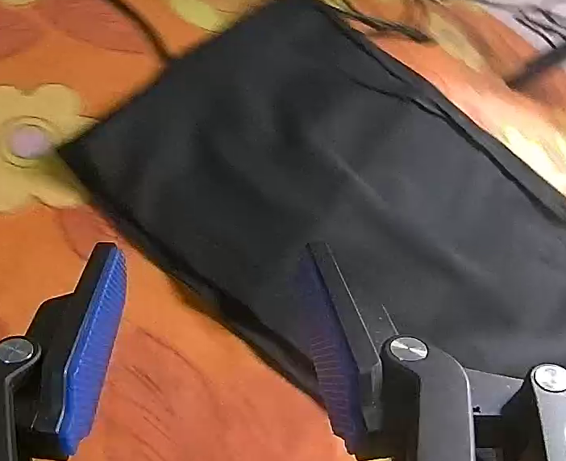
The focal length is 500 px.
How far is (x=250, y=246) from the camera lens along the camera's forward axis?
0.664ft

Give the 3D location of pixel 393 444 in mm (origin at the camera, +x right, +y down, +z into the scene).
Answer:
(18, 35, 74)

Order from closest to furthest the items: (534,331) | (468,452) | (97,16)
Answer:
(468,452) < (97,16) < (534,331)

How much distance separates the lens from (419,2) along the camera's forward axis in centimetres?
41.5

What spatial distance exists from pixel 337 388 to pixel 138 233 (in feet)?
0.388

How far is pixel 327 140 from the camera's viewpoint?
25.1 cm

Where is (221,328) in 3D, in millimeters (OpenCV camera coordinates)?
(-22, 37, 179)

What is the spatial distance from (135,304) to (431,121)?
0.731 feet

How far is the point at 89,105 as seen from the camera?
0.199 metres

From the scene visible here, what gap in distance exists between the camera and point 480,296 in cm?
25.1

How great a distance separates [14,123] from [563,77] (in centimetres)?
60.9

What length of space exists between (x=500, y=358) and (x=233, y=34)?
0.227 m

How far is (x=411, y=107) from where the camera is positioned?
0.302 m

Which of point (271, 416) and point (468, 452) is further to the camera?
point (271, 416)

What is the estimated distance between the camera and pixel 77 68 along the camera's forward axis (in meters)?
0.205

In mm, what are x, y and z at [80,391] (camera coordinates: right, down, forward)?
(-32, 28, 73)

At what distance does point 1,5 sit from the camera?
0.202 meters

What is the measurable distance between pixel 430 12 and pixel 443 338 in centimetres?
32.2

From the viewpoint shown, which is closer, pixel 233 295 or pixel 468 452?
pixel 468 452

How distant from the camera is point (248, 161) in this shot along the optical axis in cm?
22.2

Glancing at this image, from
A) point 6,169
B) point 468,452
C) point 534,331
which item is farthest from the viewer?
point 534,331

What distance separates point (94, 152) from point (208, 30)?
0.115 metres

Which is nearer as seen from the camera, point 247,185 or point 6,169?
point 6,169
